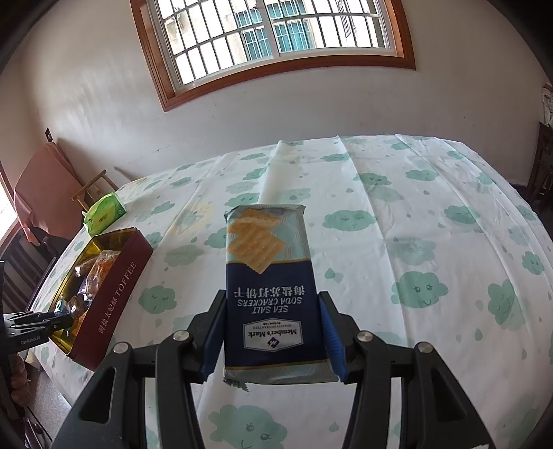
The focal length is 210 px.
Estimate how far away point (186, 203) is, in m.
0.41
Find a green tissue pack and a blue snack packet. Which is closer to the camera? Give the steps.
Green tissue pack: pixel (108, 209), depth ≈ 44.9 cm
Blue snack packet: pixel (273, 332), depth ≈ 10.0 cm
Depths: 10.0 < 44.9
Closer to the camera: blue snack packet
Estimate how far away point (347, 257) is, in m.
0.23
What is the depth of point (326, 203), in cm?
30.6
